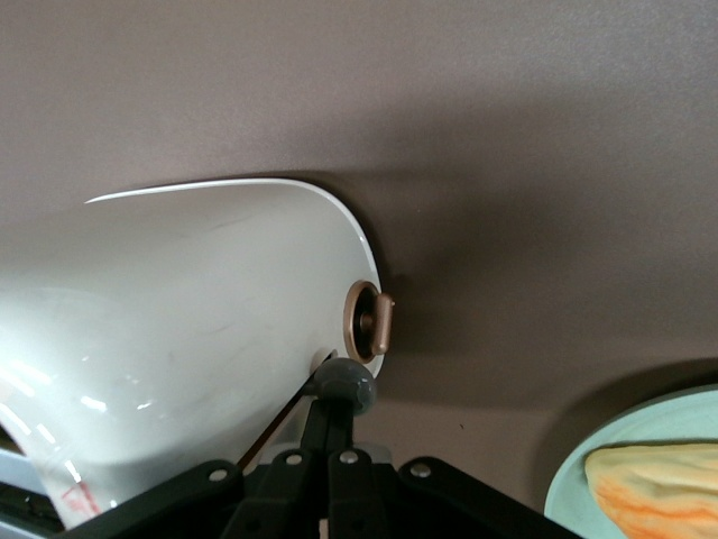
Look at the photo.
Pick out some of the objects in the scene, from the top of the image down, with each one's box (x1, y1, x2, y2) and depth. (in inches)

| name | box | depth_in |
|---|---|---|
| light green plate | [544, 385, 718, 539] | 8.0 |
| yellow orange bread | [584, 444, 718, 539] | 7.7 |

